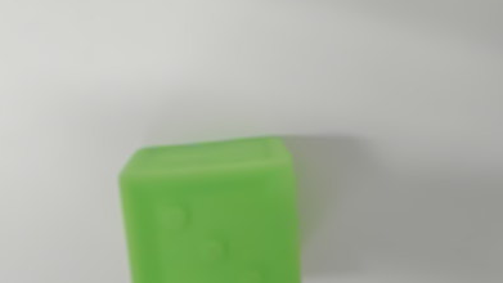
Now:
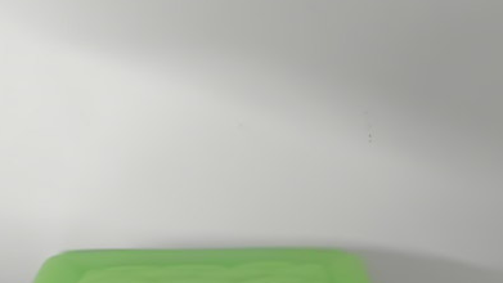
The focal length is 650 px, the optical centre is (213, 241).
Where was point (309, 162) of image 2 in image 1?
[251, 91]
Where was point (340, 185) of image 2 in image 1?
[267, 101]
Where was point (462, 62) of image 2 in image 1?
[314, 39]
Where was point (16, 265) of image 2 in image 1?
[121, 152]
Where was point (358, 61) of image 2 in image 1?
[268, 43]
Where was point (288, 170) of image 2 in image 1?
[242, 96]
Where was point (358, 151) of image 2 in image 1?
[273, 84]
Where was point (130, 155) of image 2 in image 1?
[170, 95]
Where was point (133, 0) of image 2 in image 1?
[167, 25]
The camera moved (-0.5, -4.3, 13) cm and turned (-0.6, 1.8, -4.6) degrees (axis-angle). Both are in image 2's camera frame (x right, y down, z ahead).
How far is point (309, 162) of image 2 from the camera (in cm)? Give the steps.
Same point in image 1: (251, 91)
Lens distortion: small
Corrected for the turn = (251, 91) rotated by (0.6, -1.8, 4.6) degrees = (243, 87)
Disparity in y = 87 - 162 = -75 px
Pixels from centre = 87 - 241 = -154 px
Depth = (focal length · move down - pixels from centre · move ahead) / disparity = (650 · (-4.3) - (-154) · 13) / (-75) = (-2795 - (-2002)) / (-75) = -793 / (-75) = 10.6 cm
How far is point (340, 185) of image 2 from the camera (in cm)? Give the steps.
Same point in image 1: (267, 101)
Lens distortion: small
Corrected for the turn = (267, 101) rotated by (0.6, -1.8, 4.6) degrees = (258, 98)
Disparity in y = 98 - 185 = -87 px
Pixels from centre = 98 - 241 = -143 px
Depth = (focal length · move down - pixels from centre · move ahead) / disparity = (650 · (-4.3) - (-143) · 13) / (-87) = (-2795 - (-1859)) / (-87) = -936 / (-87) = 10.8 cm
